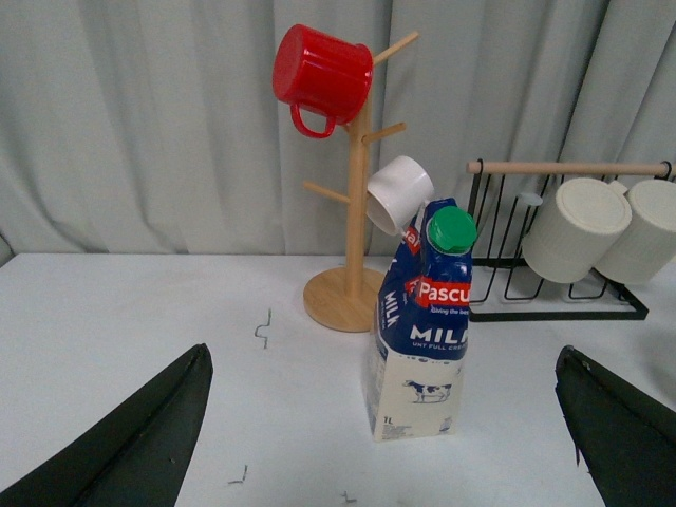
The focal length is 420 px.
Which piece, left or right, would the green cap at (451,229) land in if the picture were sliced top to bottom at a point between the wooden mug tree and the green cap at (451,229)?
right
If this image were projected onto a see-through screen, is the green cap at (451,229) on the left or right for viewers on the projector's side?
right
Which would a tape measure from the camera show a bigger reading for, the cup or the wooden mug tree?
the wooden mug tree
Of the wooden mug tree and the cup, is the cup the one that isn't nearer the camera?
no
